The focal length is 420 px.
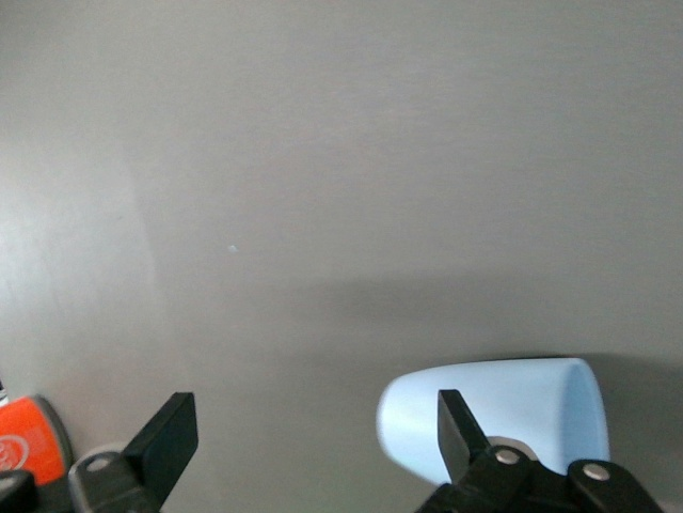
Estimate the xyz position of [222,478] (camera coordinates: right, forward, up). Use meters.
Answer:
(-0.140, 0.471, -0.249)

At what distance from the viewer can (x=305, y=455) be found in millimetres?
376

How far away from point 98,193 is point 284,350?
12.24 inches

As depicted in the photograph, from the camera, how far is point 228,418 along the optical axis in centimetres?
43.4

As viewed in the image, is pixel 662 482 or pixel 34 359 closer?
pixel 662 482

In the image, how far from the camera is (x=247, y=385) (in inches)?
15.90

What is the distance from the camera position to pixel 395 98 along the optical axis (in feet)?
0.83

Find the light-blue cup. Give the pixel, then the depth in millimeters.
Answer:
(512,412), 191 millimeters

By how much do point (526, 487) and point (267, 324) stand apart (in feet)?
0.96

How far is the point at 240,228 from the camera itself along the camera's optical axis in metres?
0.36

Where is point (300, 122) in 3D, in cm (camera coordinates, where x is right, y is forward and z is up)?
(-3.2, 29.8, 10.0)

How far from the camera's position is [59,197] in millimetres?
549

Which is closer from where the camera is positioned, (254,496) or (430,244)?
(430,244)

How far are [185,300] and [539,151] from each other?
360 millimetres

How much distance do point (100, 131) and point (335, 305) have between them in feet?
1.13

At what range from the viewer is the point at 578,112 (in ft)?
0.66

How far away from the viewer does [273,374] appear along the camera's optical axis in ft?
1.24

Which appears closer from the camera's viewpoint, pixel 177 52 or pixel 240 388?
pixel 177 52
